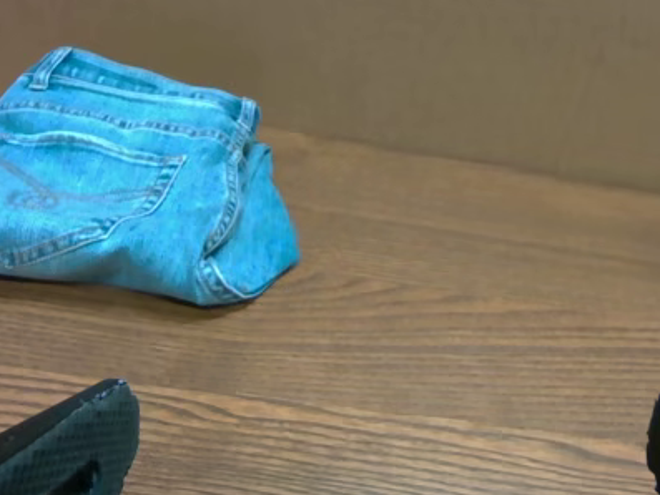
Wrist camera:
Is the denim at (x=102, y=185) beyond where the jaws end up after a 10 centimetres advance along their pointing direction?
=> yes
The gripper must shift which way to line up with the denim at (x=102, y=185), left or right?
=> left
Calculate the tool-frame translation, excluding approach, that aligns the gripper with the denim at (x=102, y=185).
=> left: 20.2 centimetres, down: 6.8 centimetres
